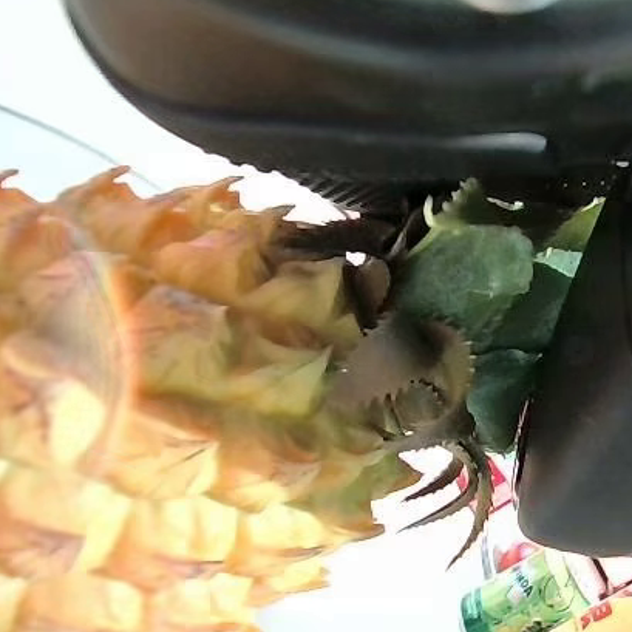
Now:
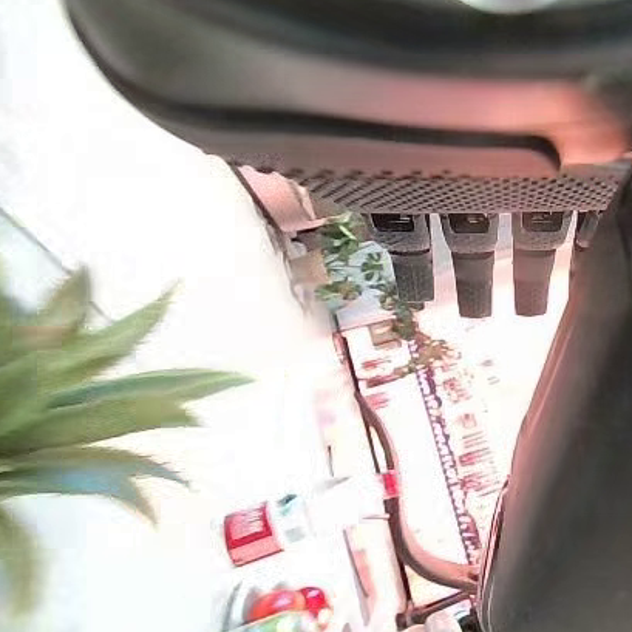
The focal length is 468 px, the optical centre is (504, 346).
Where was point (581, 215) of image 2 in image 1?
moved
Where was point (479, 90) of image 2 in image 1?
moved
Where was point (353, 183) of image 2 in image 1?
on the gripper
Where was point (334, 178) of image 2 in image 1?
on the gripper
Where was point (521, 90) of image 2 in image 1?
moved
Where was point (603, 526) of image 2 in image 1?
on the gripper
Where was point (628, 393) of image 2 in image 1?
on the gripper
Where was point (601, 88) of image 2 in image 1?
on the gripper
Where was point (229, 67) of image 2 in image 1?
on the gripper
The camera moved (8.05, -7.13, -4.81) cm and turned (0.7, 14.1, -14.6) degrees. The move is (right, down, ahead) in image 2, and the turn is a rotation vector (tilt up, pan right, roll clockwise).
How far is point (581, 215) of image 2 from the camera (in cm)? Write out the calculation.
Same point in image 1: it moved, so can't triangulate
Depth ≈ 12.1 cm
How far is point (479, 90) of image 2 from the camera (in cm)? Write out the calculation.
Same point in image 1: it moved, so can't triangulate
Depth ≈ 4.8 cm
